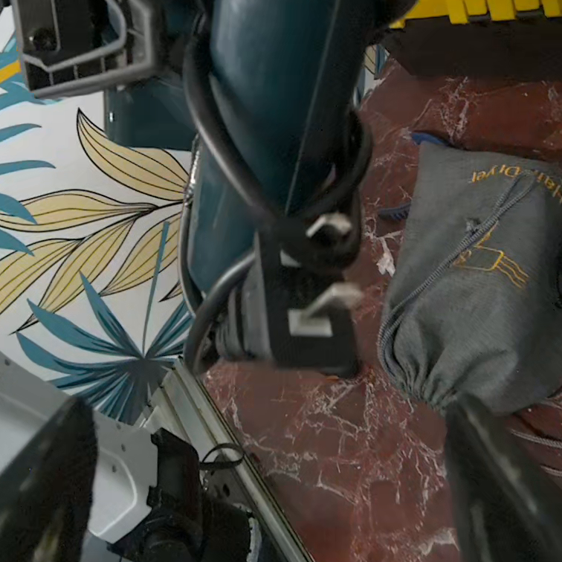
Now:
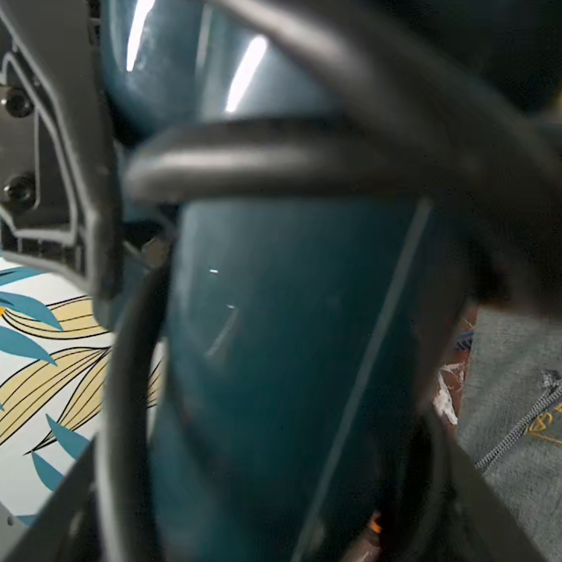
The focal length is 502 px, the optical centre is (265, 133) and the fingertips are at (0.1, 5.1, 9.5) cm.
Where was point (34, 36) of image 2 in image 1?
out of view
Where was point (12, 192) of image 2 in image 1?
[35, 42]
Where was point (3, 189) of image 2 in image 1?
[27, 40]
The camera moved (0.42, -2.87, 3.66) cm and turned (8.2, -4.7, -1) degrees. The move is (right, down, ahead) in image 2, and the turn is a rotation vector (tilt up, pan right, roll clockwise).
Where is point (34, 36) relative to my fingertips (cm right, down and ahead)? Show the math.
In image 1: out of view, so can't triangulate
Estimated depth ≈ 10.7 cm
Right of the camera ≈ -4.9 cm
Down from the camera ≈ -1.9 cm
Offset = (right, down, depth) − fingertips = (-4.9, -1.9, 10.7) − (0.1, 5.1, 9.5) = (-5.0, -7.0, 1.2) cm
Between the fingers? no
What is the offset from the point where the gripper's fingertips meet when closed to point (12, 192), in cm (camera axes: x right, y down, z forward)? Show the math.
In image 1: (35, 42)
Lens distortion: small, but non-square pixels can throw off triangulation
Estimated depth ≈ 12.3 cm
Right of the camera = (x − centre x) × depth ÷ focal length = (12 − 265) × 12.3 ÷ 502 = -6.2 cm
Down from the camera = (y − centre y) × depth ÷ focal length = (192 − 133) × 12.3 ÷ 502 = 1.4 cm
Offset = (right, down, depth) − fingertips = (-6.2, 1.4, 12.3) − (0.1, 5.1, 9.5) = (-6.3, -3.7, 2.8) cm
Between the fingers? no
